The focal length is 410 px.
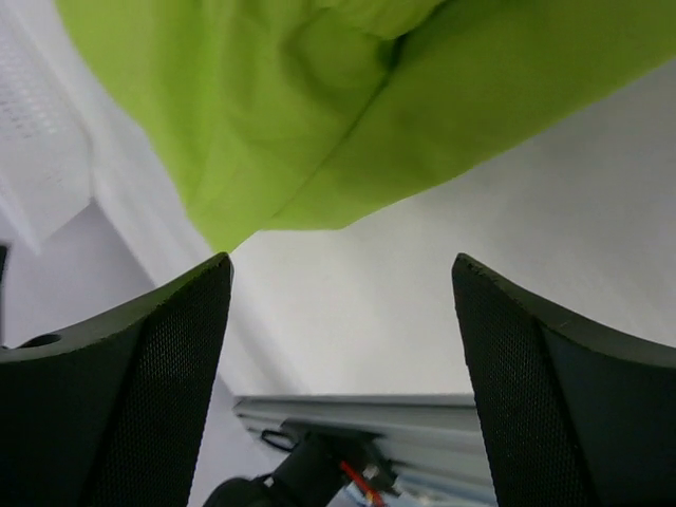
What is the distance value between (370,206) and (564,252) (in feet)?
0.286

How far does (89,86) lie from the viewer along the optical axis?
0.404m

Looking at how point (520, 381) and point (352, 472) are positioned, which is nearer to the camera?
point (520, 381)

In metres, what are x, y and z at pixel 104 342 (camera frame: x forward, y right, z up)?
(0.071, -0.042, -0.015)

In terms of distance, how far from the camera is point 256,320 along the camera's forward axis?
1.239 feet

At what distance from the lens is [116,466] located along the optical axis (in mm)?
77

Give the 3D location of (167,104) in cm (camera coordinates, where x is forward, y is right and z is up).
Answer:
(22.2, -9.5, 8.2)

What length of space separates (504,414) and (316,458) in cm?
38.2

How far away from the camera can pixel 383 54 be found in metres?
0.152

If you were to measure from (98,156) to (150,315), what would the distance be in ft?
1.577

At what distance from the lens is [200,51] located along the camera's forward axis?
19.8 centimetres

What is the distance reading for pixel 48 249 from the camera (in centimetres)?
65.3

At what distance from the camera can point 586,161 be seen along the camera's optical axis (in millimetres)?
139

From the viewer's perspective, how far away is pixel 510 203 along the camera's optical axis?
0.537 feet

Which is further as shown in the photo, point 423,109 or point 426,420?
point 426,420

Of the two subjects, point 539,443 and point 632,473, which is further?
point 539,443

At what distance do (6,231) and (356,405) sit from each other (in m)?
0.640

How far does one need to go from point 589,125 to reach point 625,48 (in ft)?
0.079

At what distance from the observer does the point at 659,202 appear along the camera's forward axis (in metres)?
0.130

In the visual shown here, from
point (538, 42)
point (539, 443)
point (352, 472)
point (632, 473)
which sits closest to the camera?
point (632, 473)

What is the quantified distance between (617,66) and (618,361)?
0.325 feet

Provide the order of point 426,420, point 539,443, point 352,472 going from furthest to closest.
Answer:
point 352,472
point 426,420
point 539,443

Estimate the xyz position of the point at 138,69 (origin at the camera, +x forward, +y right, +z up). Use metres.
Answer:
(0.221, -0.110, 0.101)
